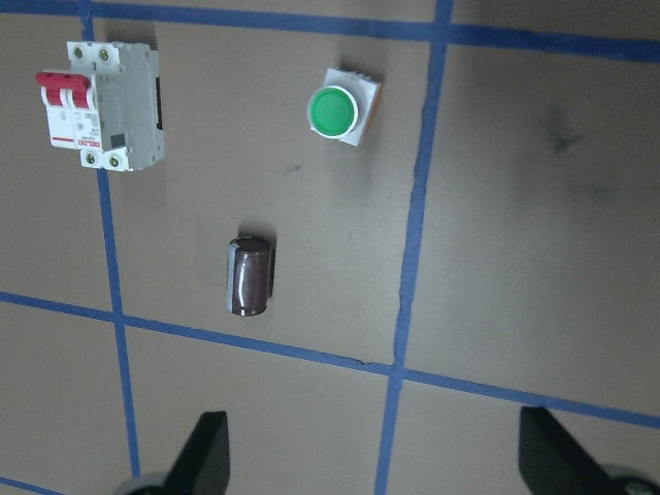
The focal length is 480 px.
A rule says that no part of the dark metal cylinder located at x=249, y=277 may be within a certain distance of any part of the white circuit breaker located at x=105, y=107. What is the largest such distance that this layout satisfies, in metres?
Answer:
0.075 m
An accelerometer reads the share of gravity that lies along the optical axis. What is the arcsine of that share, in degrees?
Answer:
66 degrees
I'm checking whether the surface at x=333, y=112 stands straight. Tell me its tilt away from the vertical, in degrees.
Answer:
89 degrees
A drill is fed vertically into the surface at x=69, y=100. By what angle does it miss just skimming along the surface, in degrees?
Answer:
77 degrees
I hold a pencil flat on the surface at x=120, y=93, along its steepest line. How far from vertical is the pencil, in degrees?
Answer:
0 degrees
